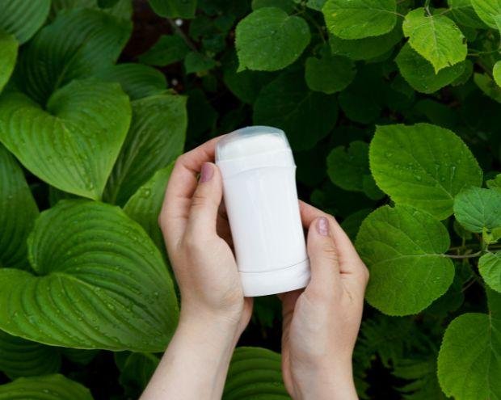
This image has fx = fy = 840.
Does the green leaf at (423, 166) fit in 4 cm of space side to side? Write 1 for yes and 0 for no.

0

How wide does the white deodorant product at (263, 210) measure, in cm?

About 5.3 cm

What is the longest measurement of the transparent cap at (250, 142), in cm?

About 5.3 cm

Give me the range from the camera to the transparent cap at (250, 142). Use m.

About 0.614 m

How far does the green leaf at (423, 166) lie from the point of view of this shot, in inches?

About 26.4 in

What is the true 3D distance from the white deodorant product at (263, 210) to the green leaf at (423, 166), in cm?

About 14.0 cm

